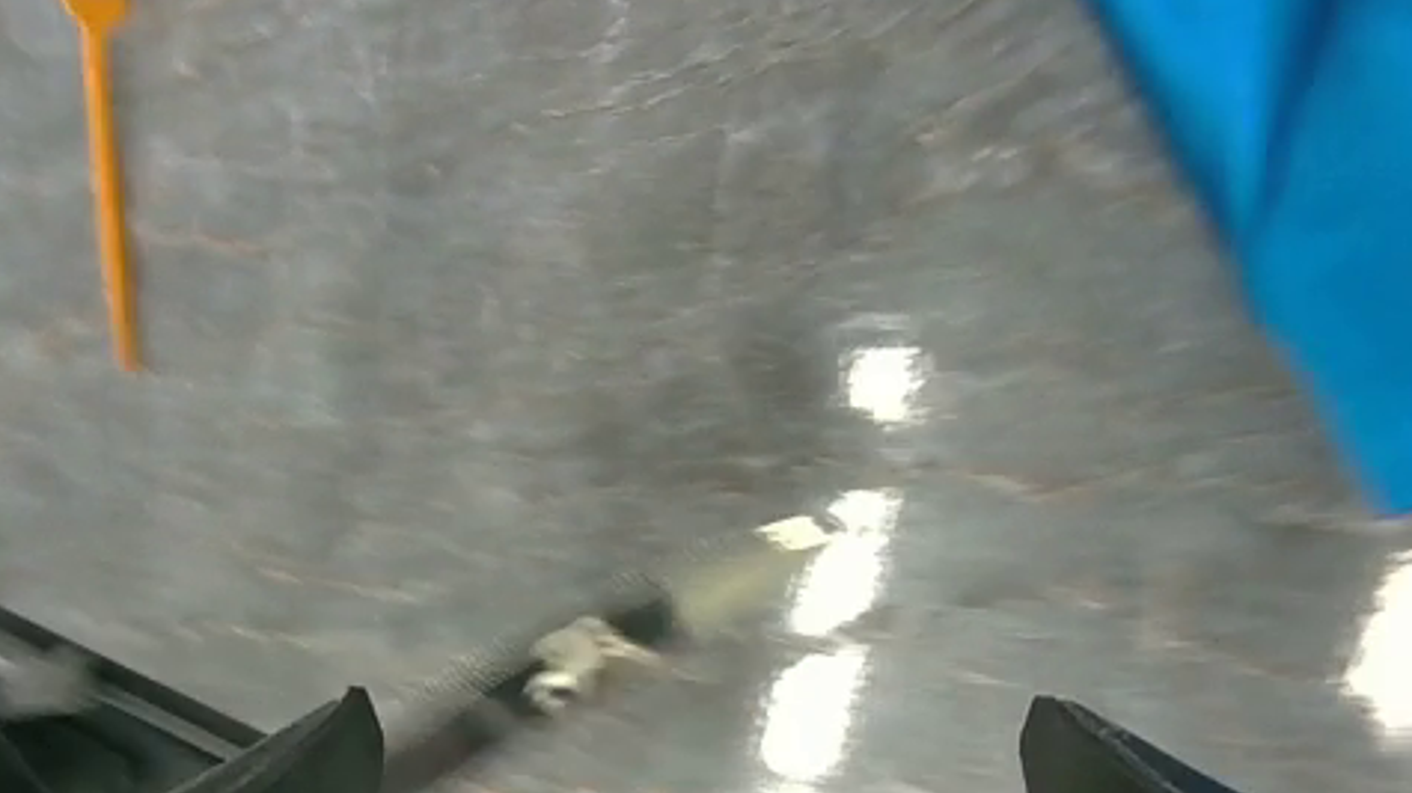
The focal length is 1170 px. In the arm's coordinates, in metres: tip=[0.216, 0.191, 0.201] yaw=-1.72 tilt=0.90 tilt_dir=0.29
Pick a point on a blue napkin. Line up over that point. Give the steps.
Blue napkin: at (1395, 78)
Where the gripper would land: (1030, 591)
Offset right in the picture ~ 0.082 m
Offset up in the picture ~ 0.120 m
Picture right, in the arm's axes = (cos(yaw), sin(yaw)) = (cos(-1.72), sin(-1.72)) = (-0.149, -0.989)
Picture up, in the arm's axes = (-sin(yaw), cos(yaw)) = (0.989, -0.149)
Move = offset right * picture right + offset up * picture up = 0.082 * (-0.149, -0.989) + 0.120 * (0.989, -0.149) = (0.106, -0.099) m
New position = tip + move = (0.216, 0.191) + (0.106, -0.099) = (0.322, 0.092) m
Distance to move = sqrt(0.106**2 + (-0.099)**2) = 0.145 m
Lined up already (within 0.02 m)? 0.145 >= 0.02, so no
